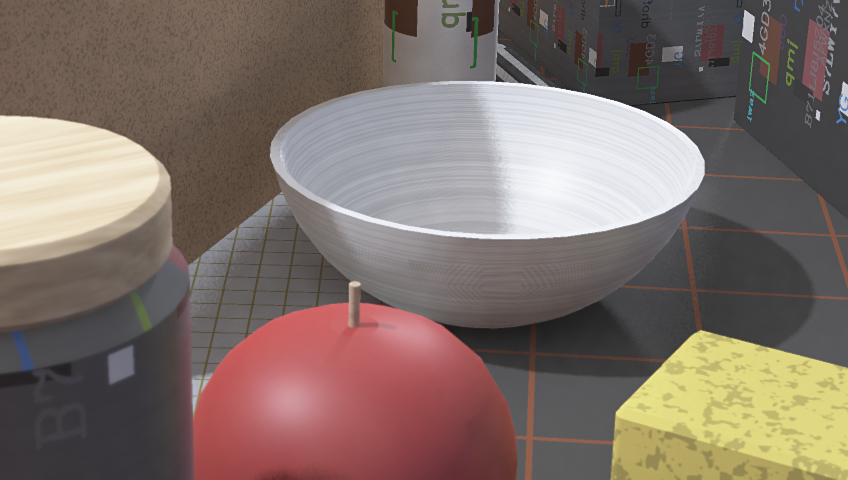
I need to know which is nearer the camera, the spot at <456, 450> or the spot at <427, 152>. Format: JSON -> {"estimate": "spot at <456, 450>"}
Which is closer to the camera if you compare the spot at <351, 263> and the bowl at <485, 187>? Format: JSON -> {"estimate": "spot at <351, 263>"}
What is the distance between the camera and the spot at <196, 203> (centimetres)? Format: JSON -> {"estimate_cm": 61.8}
For this image, determine the depth of the spot at <475, 336>. Measure in centimetres. Format: JSON -> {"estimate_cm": 58.4}
